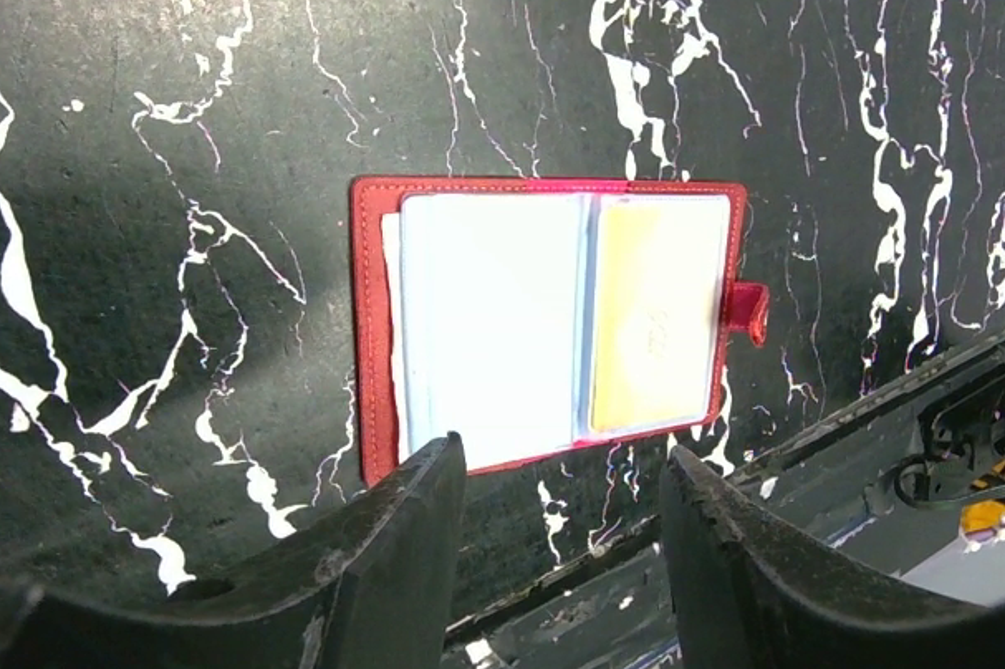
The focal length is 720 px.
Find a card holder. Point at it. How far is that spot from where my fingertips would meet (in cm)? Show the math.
Where the fingertips would meet: at (556, 452), depth ≈ 14.9 cm
Card holder: at (618, 231), depth ≈ 26.0 cm
Ahead = object depth - fingertip depth = 26.0 - 14.9 = 11.1 cm
Right of the fingertips ≈ 2.1 cm
Down from the fingertips ≈ -6.7 cm
Straight-line distance = √(ahead² + right² + down²) = √(11.1² + 2.1² + (-6.7)²) = 13.1 cm
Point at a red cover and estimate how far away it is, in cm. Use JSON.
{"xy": [378, 192], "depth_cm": 21.9}
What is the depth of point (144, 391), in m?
0.20
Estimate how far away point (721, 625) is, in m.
0.09
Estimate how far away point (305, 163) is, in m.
0.21
